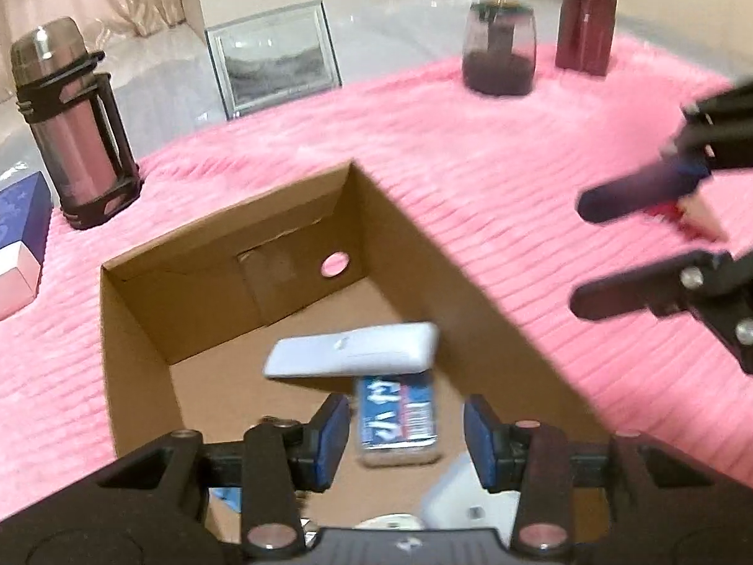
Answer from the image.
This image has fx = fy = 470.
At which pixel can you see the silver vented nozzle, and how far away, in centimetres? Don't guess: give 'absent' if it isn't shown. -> absent
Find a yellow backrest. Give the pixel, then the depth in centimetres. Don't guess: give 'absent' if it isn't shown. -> absent
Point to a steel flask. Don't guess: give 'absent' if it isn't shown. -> (74,128)
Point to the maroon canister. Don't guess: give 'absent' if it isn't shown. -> (585,28)
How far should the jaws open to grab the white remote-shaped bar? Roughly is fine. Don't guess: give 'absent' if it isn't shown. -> 3 cm.
